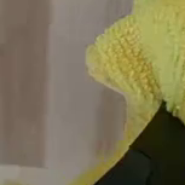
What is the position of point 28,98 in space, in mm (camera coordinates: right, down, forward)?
(-40, 3, 266)

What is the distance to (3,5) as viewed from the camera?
0.854 ft

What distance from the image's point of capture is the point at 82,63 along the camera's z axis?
0.826 ft

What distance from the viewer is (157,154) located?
0.234 ft

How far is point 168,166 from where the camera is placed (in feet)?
0.218

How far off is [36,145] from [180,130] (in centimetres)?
19.8

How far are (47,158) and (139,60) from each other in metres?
0.175

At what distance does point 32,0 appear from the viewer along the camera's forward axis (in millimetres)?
254

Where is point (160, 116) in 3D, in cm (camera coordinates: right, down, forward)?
(1.6, 0.6, 9.2)

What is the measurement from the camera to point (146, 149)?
0.243 feet

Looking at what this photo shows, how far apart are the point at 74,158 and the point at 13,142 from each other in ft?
0.138

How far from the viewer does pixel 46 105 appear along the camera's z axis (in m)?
0.264

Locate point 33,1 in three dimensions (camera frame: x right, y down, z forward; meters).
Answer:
(-0.037, -0.058, 0.254)

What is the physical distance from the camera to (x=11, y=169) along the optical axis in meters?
0.278

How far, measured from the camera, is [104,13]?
0.797 feet
